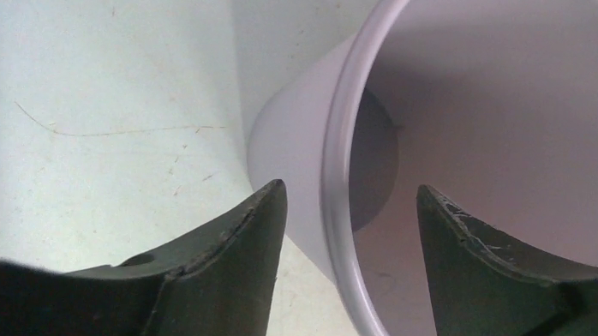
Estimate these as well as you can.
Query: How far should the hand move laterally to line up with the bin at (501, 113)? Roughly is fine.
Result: right: 13 centimeters
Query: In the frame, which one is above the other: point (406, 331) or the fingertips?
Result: the fingertips
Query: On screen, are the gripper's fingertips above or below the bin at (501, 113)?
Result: below
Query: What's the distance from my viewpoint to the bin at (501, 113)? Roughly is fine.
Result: 32 centimeters
